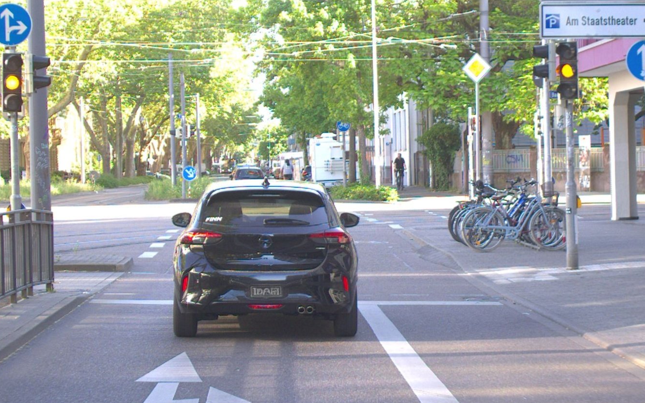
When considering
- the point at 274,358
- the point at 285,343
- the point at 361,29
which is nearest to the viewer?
the point at 274,358

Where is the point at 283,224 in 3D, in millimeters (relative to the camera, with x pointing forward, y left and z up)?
(14498, 340, -201)

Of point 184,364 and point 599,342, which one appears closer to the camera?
point 184,364

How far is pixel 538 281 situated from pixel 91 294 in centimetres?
601

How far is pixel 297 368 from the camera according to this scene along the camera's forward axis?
43.3ft

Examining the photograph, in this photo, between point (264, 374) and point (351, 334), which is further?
point (351, 334)

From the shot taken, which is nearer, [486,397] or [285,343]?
[486,397]

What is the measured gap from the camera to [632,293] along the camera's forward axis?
19846mm

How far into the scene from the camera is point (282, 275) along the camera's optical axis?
47.0 feet

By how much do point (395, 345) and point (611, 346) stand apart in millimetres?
1912

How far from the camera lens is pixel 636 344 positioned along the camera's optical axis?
14.7 m

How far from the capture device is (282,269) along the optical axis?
14.4 meters

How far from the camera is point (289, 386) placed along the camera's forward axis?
12.1 meters

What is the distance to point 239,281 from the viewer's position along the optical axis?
14.4 metres

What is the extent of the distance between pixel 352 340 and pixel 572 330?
2.64 metres

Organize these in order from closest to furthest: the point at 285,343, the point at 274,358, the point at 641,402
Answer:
1. the point at 641,402
2. the point at 274,358
3. the point at 285,343

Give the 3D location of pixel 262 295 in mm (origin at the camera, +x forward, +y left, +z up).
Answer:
(14286, 517, -801)

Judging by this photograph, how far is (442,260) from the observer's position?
90.1ft

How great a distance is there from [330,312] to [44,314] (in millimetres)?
3573

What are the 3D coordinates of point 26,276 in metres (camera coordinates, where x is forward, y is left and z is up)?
(17.53, 3.12, -0.78)

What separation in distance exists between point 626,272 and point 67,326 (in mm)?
9396

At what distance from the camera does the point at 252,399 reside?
1134 centimetres

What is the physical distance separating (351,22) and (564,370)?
177 feet
